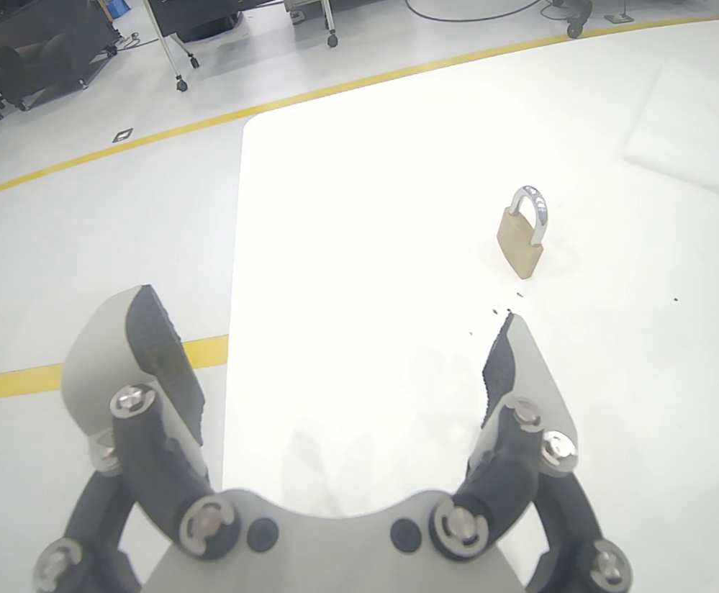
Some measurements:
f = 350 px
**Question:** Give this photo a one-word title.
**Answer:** Padlock

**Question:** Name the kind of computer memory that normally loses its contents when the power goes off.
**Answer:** RAM (volatile memory)

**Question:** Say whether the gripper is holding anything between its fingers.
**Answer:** No, it's empty

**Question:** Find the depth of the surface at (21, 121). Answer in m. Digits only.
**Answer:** 2.67

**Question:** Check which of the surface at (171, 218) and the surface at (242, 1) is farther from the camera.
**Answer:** surface at (242, 1)

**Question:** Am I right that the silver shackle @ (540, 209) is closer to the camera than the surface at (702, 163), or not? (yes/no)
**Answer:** yes

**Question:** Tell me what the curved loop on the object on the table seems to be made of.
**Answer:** Shiny metal

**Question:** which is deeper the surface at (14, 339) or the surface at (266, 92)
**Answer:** surface at (266, 92)

